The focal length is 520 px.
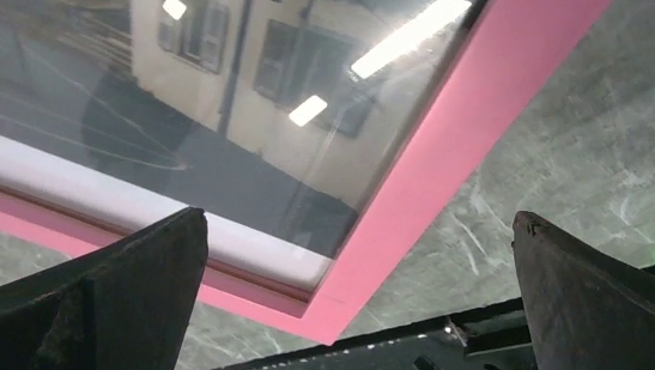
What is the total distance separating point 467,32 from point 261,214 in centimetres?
12.2

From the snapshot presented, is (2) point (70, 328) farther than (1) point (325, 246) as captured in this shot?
No

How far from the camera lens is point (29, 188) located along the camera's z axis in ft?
0.841

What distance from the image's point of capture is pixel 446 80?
126mm

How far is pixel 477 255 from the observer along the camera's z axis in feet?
0.680

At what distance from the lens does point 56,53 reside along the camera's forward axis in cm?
18.0

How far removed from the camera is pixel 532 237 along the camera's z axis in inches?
4.89

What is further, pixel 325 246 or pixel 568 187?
pixel 325 246

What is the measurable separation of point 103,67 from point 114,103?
0.054ft

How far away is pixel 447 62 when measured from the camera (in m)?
0.139

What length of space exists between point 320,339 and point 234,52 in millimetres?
155

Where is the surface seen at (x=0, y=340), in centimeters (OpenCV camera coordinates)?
(-4.2, 2.0, 7.3)

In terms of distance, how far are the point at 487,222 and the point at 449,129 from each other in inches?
2.65

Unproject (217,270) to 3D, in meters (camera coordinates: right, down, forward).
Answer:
(-0.050, 0.038, 0.246)

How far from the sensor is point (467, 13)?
125mm

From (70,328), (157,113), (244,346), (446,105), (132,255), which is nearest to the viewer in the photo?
(70,328)

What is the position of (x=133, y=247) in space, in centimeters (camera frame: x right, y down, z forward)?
(-3.9, 1.3, 11.2)

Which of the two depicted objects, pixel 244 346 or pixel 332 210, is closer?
pixel 332 210

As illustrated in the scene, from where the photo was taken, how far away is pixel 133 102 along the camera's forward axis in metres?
0.189

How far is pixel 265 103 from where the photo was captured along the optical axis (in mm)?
171

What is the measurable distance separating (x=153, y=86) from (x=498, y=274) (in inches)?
5.98

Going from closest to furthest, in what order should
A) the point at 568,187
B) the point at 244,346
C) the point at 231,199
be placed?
the point at 568,187
the point at 231,199
the point at 244,346

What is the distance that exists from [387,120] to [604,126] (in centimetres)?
6.4
